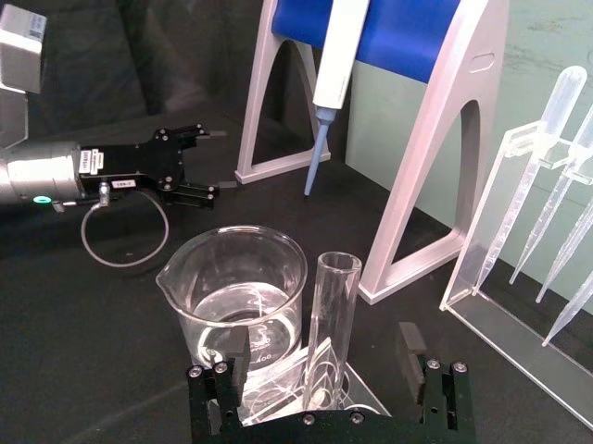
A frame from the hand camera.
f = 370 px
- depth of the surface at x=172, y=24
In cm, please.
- 71 cm.
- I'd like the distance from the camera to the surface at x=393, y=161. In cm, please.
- 93 cm.
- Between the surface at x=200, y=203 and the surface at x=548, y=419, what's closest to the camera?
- The surface at x=548, y=419.
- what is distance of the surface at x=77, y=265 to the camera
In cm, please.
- 42 cm.
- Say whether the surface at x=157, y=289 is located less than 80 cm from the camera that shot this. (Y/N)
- Y.
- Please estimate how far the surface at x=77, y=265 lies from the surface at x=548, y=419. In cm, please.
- 48 cm.
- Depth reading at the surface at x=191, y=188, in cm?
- 38 cm.
